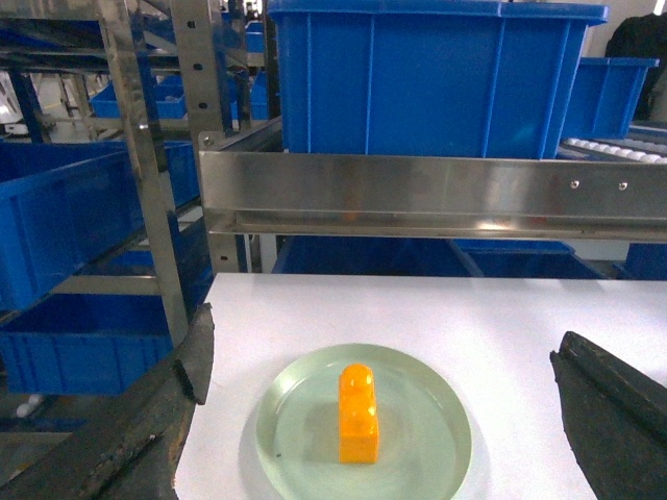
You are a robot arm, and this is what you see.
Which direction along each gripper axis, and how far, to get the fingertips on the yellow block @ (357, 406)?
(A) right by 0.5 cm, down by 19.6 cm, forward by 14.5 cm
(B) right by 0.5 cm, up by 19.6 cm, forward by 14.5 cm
A
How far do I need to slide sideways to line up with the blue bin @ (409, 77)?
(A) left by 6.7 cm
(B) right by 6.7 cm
B
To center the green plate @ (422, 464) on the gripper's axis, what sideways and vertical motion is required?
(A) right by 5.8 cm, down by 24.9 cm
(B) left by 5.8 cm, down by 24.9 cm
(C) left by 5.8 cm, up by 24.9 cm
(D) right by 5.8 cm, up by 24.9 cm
A
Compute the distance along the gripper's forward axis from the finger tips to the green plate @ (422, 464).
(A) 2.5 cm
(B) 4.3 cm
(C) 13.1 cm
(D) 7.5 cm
C
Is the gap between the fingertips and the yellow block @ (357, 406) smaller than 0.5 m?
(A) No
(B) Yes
B
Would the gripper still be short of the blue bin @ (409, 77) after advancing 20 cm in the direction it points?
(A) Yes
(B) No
A
